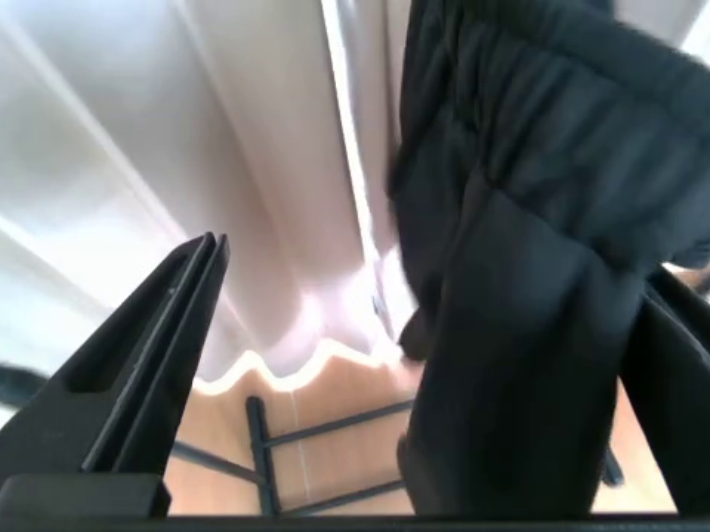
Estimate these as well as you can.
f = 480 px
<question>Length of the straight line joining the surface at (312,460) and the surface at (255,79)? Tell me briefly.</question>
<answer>Roughly 92.9 centimeters.</answer>
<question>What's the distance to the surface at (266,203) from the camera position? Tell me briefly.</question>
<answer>69.6 centimeters from the camera.</answer>
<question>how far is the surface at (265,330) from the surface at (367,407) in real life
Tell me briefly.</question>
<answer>Around 36.5 centimeters, point to point.</answer>
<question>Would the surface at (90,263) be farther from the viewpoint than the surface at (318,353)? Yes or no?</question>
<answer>No</answer>
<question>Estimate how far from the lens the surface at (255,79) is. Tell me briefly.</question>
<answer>50.5 centimeters from the camera.</answer>
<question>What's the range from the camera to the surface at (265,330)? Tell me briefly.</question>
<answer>101.2 centimeters or so.</answer>
